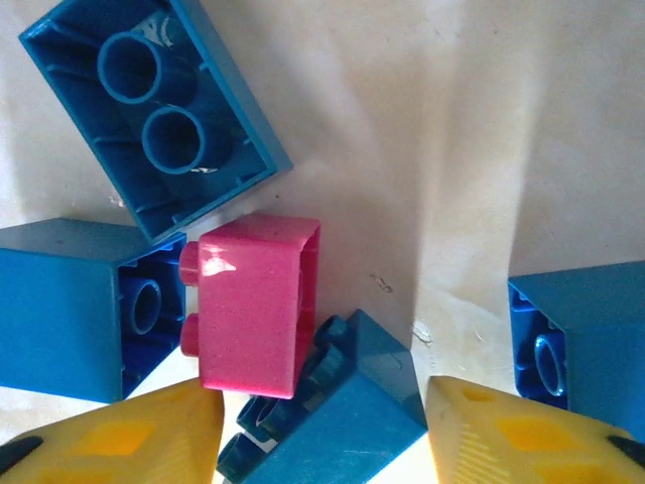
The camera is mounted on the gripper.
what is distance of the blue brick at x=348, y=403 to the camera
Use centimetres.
7.9
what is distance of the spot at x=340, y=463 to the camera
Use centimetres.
8.3
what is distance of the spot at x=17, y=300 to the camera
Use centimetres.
8.2
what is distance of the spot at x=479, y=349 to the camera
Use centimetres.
10.4
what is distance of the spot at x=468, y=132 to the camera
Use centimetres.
9.3
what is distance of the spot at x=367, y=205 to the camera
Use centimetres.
9.9
